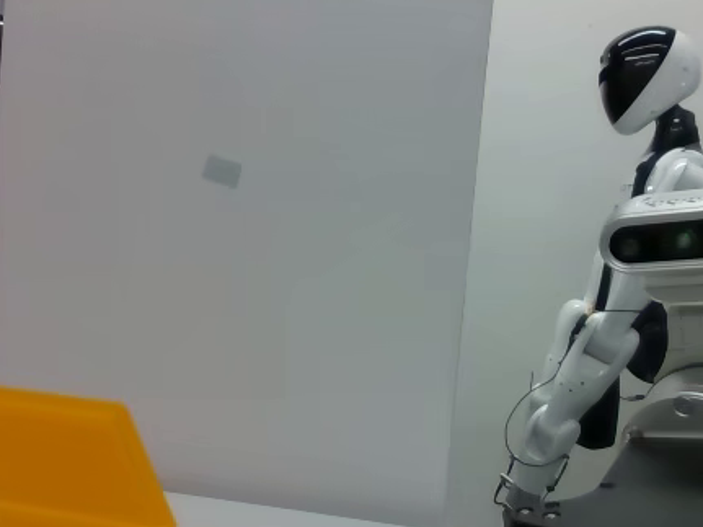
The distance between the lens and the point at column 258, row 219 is 815 millimeters.
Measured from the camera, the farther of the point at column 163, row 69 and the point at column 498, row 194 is the point at column 498, row 194.
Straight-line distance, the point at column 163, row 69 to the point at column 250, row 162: 106 millimeters.
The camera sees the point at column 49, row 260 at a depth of 836 millimeters.
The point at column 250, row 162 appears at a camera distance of 815 millimeters.
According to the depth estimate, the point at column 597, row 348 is 1886 millimeters from the camera.
